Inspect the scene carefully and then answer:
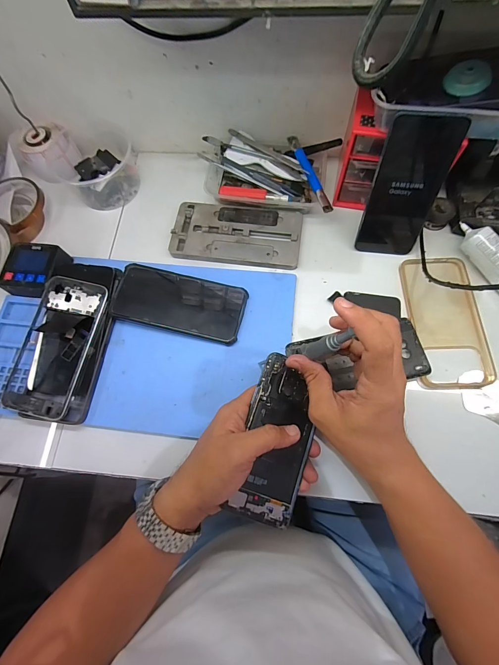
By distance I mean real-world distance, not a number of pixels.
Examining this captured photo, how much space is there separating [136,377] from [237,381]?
0.12 meters

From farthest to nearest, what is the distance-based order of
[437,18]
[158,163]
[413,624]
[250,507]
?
[158,163]
[413,624]
[437,18]
[250,507]

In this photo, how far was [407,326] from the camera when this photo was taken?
0.39 metres

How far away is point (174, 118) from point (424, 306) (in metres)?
0.44

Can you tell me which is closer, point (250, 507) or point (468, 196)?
point (250, 507)

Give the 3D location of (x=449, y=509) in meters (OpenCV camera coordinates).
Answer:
(0.183, 0.161, 0.288)

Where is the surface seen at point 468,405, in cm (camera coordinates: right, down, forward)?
(25.2, 8.5, 36.4)

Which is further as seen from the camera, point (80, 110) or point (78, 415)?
point (80, 110)

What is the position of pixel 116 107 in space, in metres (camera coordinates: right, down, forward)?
(-0.191, -0.322, 0.451)

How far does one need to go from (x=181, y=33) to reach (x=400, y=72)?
0.835 feet

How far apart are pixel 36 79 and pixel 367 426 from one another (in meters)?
0.60

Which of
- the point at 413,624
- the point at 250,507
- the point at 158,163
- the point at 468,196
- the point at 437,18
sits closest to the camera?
the point at 250,507

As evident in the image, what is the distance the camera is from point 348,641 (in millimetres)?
253

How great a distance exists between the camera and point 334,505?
485mm

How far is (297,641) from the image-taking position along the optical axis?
0.23m

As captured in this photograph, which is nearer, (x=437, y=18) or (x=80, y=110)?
(x=437, y=18)

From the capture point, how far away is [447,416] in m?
0.36

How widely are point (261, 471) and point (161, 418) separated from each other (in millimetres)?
133

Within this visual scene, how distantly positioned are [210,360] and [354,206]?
305 mm

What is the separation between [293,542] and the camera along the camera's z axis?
39.4cm

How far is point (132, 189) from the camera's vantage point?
1.621ft

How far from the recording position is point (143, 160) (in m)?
0.52

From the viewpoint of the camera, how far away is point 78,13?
0.842 ft
